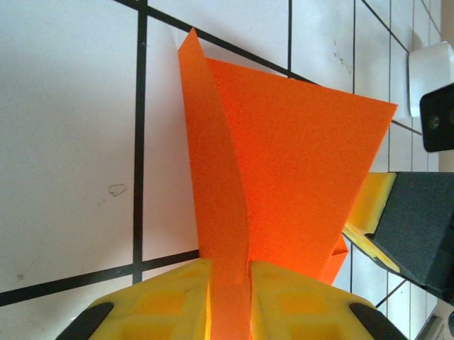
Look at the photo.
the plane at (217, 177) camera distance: 0.111 metres.
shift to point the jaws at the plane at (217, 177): Left: 0.005 metres and up: 0.021 metres.
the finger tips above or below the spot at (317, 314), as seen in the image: Above.
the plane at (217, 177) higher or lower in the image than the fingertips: Higher.
